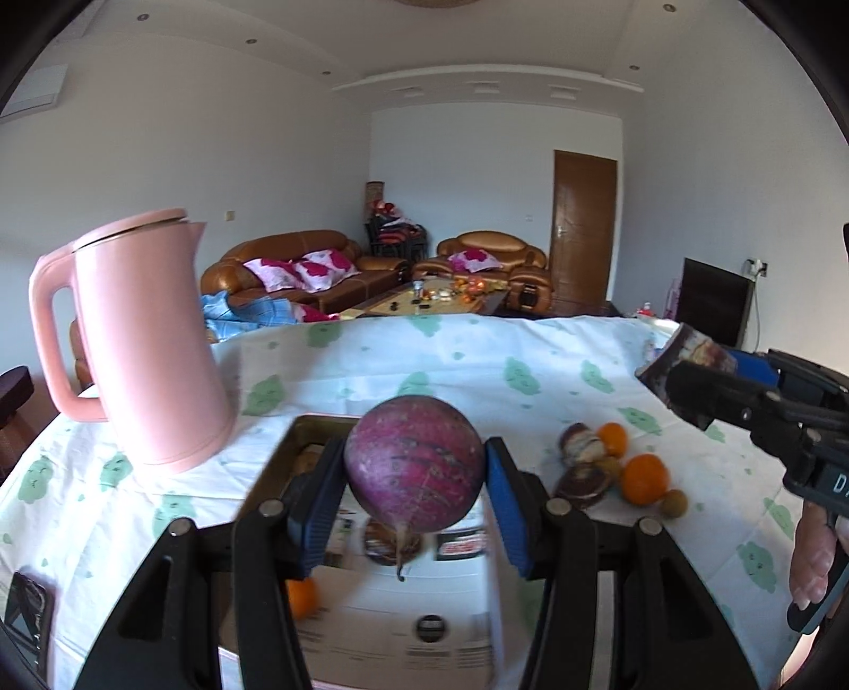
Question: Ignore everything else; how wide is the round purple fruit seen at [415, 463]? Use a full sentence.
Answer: The breadth of the round purple fruit seen at [415, 463] is about 45 millimeters.

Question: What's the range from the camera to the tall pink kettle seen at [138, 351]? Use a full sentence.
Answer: The tall pink kettle seen at [138, 351] is at a depth of 191 millimeters.

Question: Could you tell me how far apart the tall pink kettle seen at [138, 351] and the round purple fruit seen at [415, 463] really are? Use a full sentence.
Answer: distance from the tall pink kettle seen at [138, 351] to the round purple fruit seen at [415, 463] is roughly 247 millimeters

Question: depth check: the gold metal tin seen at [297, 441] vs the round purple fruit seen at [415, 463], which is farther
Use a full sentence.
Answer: From the camera's viewpoint, the farther of the gold metal tin seen at [297, 441] and the round purple fruit seen at [415, 463] is the gold metal tin.

